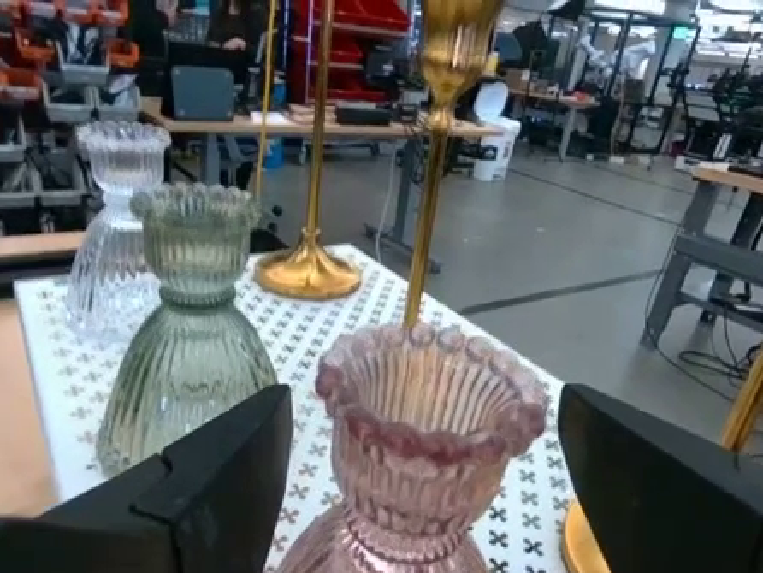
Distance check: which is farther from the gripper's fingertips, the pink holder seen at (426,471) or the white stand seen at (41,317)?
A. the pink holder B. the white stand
B.
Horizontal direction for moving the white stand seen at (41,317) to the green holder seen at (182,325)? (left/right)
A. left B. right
B.
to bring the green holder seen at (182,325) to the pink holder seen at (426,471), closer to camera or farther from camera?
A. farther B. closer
B.
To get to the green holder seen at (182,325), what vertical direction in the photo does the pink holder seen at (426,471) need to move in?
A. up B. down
A.
